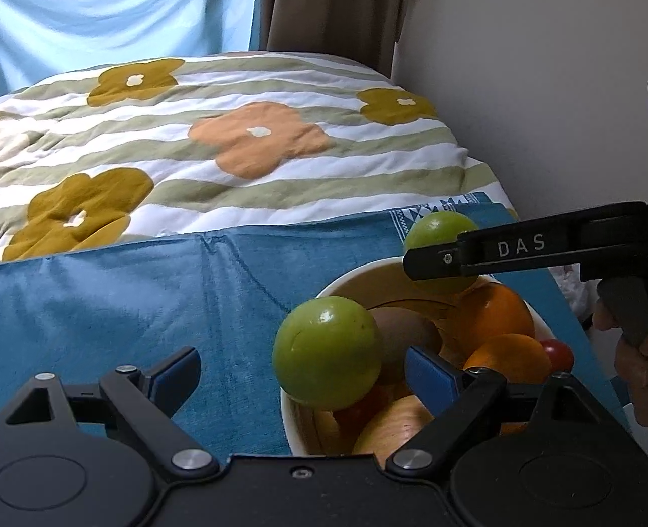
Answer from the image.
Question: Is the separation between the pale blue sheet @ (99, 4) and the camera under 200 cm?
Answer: Yes

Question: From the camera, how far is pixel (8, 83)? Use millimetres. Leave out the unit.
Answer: 961

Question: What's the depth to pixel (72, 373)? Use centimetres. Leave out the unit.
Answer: 20.1

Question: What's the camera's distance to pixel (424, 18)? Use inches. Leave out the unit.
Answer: 41.7

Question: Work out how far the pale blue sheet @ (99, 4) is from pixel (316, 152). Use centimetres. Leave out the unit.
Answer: 110.1

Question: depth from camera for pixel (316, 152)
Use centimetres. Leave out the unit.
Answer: 74.6

